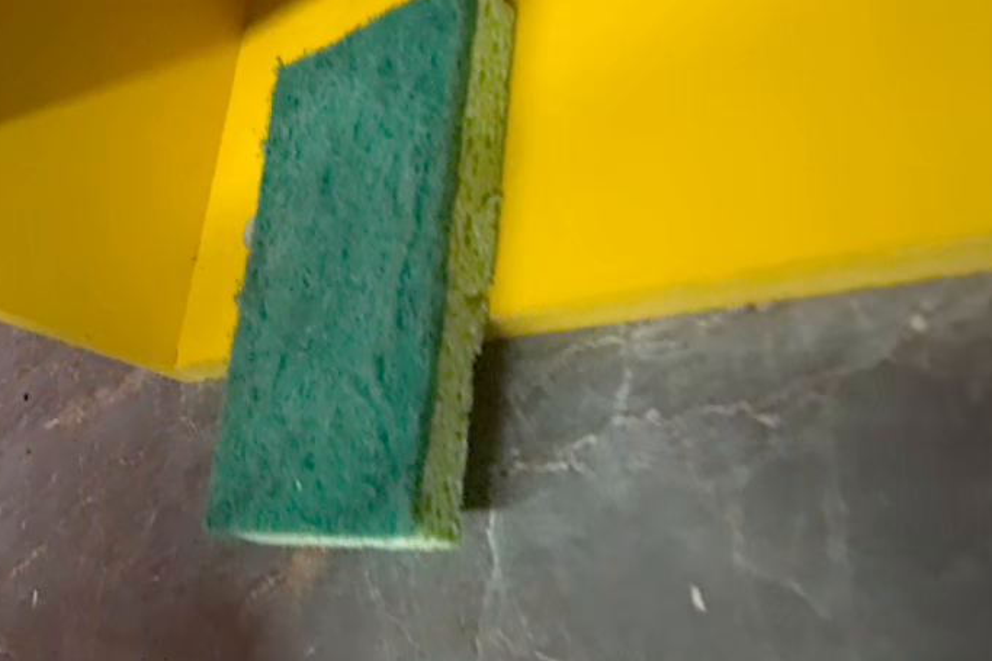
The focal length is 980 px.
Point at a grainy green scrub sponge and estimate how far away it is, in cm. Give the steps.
Location: (379, 182)
Endpoints: (330, 544), (400, 7)
Apparent size = sqrt((400 - 330)^2 + (544 - 7)^2) = 542 px
True size ≈ 11.4 cm
Distance from the camera = focal length * true size / apparent size = 980 * 11.4 / 542 = 20.6 cm
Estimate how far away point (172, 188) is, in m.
0.307
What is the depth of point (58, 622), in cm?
33.5
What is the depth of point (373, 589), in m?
0.225
